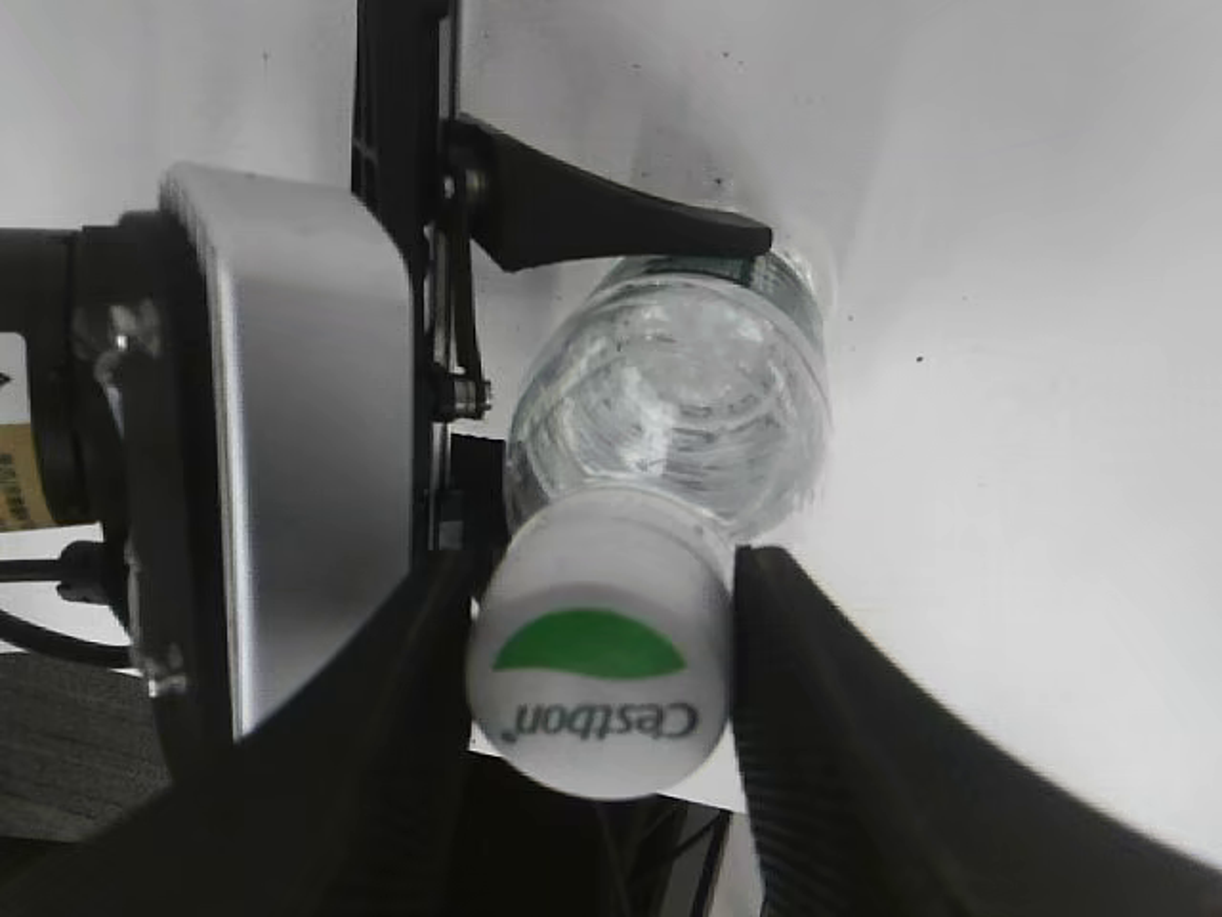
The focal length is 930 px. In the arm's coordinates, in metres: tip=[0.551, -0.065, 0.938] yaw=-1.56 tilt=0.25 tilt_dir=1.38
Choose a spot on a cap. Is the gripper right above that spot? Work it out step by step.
Cap: at (598, 661)
Where the gripper would land: (606, 620)
Gap right in the image ≈ 0.003 m
Gap up in the image ≈ 0.005 m (as if seen from straight overhead; perspective puts the point's pixel below the landing spot)
Image right, in the arm's axes = (cos(yaw), sin(yaw)) = (cos(-1.56), sin(-1.56)) = (0.011, -1.000)
Image up, in the arm's axes = (-sin(yaw), cos(yaw)) = (1.000, 0.011)
Move = gap right * image right + gap up * image up = 0.003 * (0.011, -1.000) + 0.005 * (1.000, 0.011) = (0.005, -0.003) m
New position = tip + move = (0.551, -0.065) + (0.005, -0.003) = (0.556, -0.068) m
Distance to move = sqrt(0.005^2 + (-0.003)^2) = 0.006 m
Lined up (within 0.02 m)? 0.006 < 0.02, so yes
